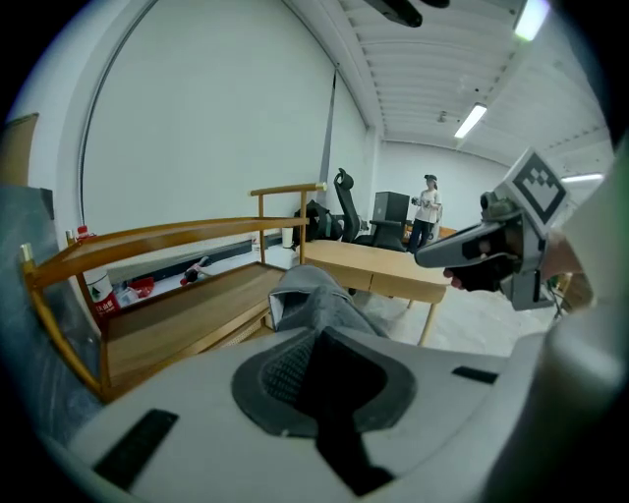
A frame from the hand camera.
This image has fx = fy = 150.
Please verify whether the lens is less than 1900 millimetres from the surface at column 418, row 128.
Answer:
No.
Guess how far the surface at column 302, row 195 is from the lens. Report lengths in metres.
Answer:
Around 0.513 metres.
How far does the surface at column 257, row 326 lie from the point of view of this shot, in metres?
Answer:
Around 0.758 metres.
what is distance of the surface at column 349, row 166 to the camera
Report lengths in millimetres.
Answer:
Around 2079 millimetres.
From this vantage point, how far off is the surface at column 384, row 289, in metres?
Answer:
Around 0.715 metres.
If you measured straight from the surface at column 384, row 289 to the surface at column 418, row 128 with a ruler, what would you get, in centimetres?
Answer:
Around 418.5 centimetres.
